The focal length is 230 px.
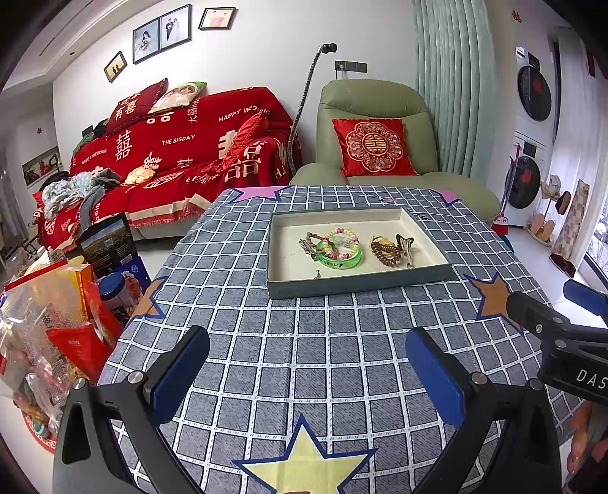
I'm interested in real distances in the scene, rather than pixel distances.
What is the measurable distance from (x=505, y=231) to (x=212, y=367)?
1933mm

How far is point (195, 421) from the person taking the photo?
0.600 ft

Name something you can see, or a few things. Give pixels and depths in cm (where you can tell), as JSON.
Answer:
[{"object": "green armchair", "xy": [376, 144], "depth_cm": 108.3}, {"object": "tiny charm", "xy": [318, 274]}, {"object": "shallow grey-green tray", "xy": [357, 283], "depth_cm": 31.8}, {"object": "table", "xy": [266, 342], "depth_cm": 27.0}, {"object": "dark cord bracelet", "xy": [314, 243]}, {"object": "brown bead coil", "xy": [386, 249], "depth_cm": 39.1}]

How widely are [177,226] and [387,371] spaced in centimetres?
129.3

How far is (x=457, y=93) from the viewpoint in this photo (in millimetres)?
886

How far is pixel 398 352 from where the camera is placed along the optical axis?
0.811ft

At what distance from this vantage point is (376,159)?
3.558 ft

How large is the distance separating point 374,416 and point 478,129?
1.369 m

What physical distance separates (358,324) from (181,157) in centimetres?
174.4

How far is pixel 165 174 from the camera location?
4.438 feet

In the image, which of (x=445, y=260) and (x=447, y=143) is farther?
(x=447, y=143)

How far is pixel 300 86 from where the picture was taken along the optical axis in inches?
57.28

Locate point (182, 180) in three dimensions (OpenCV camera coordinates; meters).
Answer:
(-0.677, -0.432, 1.095)

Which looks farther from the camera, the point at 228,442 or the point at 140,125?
the point at 140,125

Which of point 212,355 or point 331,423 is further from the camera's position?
point 212,355

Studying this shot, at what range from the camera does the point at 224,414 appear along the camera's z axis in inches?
7.64

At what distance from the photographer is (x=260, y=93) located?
134.4 centimetres

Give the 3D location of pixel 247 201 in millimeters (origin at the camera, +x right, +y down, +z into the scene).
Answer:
(-160, -158, 606)
